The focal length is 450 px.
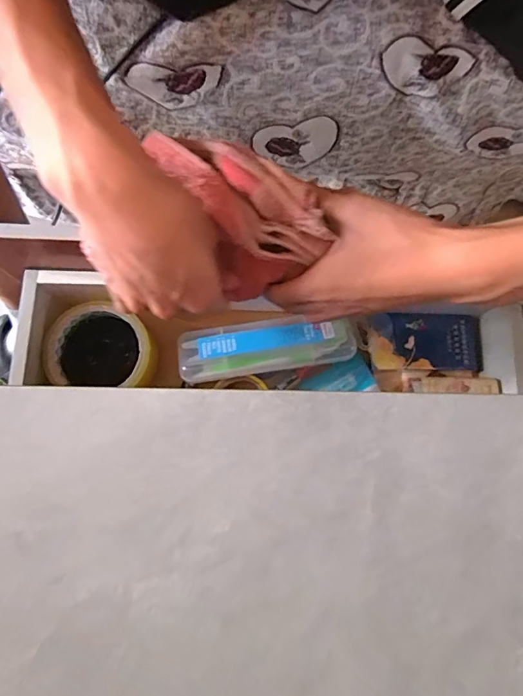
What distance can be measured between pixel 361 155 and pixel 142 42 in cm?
24.4

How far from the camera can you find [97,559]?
0.578 ft

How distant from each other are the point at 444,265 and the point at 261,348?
0.198 meters

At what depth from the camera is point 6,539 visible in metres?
0.176

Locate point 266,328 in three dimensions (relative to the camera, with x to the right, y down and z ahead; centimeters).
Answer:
(0.5, -1.8, 42.7)

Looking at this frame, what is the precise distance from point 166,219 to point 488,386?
1.043 ft

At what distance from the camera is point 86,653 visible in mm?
170

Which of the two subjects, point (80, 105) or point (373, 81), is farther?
point (373, 81)

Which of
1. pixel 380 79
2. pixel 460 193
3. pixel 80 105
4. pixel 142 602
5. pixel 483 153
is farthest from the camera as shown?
pixel 460 193

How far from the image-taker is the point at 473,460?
0.623ft

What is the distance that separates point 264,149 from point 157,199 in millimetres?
286

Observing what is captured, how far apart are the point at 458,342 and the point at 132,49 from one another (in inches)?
15.39

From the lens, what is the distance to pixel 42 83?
0.202 metres

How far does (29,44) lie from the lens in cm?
19.7

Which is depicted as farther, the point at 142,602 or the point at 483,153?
the point at 483,153

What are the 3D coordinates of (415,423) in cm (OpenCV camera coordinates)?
(6.5, 3.2, 19.1)

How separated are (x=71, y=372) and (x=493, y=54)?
0.466 m

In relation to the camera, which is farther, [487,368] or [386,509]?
[487,368]

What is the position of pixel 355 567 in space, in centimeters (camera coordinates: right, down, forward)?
(3.7, 8.6, 17.9)

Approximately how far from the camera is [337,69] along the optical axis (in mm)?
402

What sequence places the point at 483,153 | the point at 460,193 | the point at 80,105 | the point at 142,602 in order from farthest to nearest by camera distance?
the point at 460,193 → the point at 483,153 → the point at 80,105 → the point at 142,602

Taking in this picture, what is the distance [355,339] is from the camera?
42.8cm

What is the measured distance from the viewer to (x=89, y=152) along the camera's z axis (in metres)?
0.214
